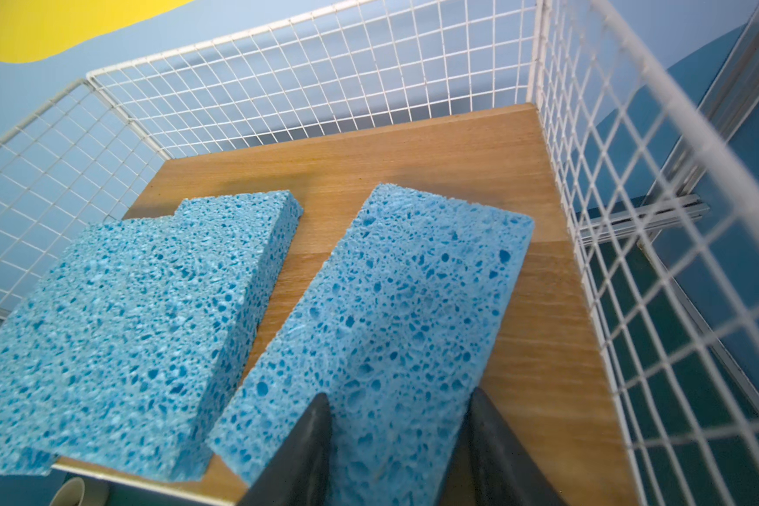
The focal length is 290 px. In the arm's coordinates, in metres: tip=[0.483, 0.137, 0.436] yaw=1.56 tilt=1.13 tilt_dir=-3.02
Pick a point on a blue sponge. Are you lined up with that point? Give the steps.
Blue sponge: pixel (386, 337)
Where the gripper would land, going straight down: (392, 412)
Offset right in the image ~ -0.001 m
Offset up in the image ~ 0.021 m
Image right, in the arm's axes = (cos(yaw), sin(yaw)) = (cos(1.56), sin(1.56)) = (0.011, 1.000)
Image up, in the arm's axes = (-sin(yaw), cos(yaw)) = (-1.000, 0.011)
Move = offset right * image right + offset up * image up = -0.001 * (0.011, 1.000) + 0.021 * (-1.000, 0.011) = (-0.021, -0.001) m
Target = tip + move = (0.483, 0.137) + (-0.021, -0.001) = (0.462, 0.136) m
Distance to move = sqrt((-0.021)**2 + (-0.001)**2) = 0.021 m
Lined up (within 0.02 m)? 0.021 >= 0.02, so no
